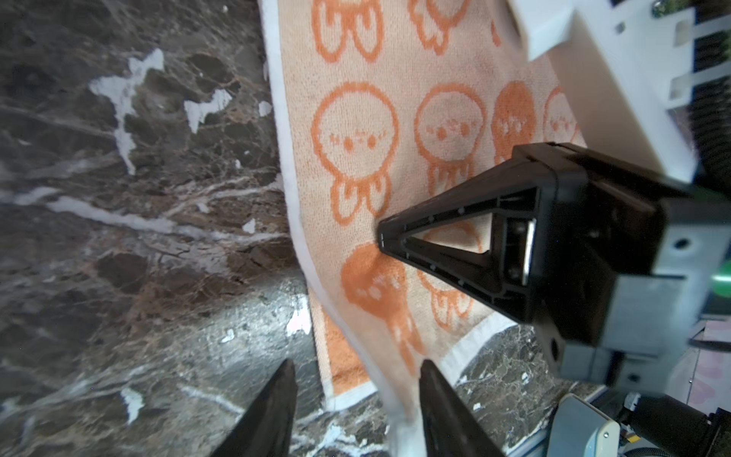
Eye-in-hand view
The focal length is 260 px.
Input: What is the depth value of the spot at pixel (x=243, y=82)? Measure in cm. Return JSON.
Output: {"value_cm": 11.2}
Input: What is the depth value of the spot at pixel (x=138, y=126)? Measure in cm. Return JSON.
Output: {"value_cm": 10.0}
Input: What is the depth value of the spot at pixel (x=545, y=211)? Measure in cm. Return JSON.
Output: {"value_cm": 9.5}
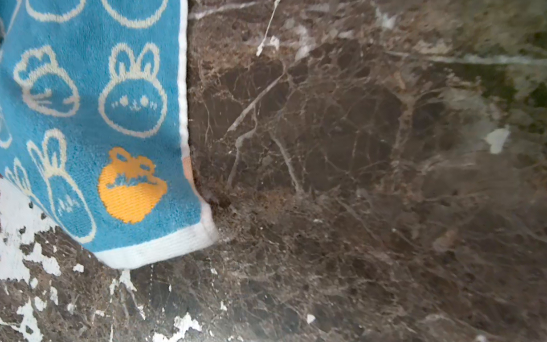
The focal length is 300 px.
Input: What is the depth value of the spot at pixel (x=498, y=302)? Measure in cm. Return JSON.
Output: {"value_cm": 15.1}
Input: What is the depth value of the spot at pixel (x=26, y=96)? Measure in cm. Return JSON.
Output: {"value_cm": 18.0}
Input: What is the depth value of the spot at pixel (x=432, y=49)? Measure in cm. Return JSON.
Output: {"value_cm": 17.4}
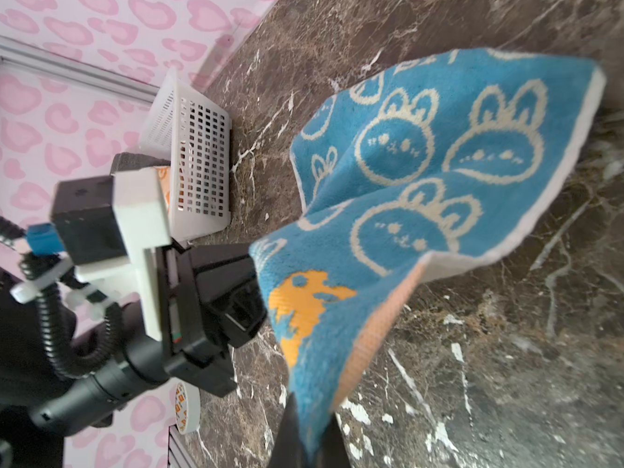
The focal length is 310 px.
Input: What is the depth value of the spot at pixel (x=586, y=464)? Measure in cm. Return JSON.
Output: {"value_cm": 16.0}
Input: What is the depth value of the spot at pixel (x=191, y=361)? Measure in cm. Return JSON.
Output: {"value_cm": 17.6}
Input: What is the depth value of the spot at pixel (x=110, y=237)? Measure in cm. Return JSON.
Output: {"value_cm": 14.5}
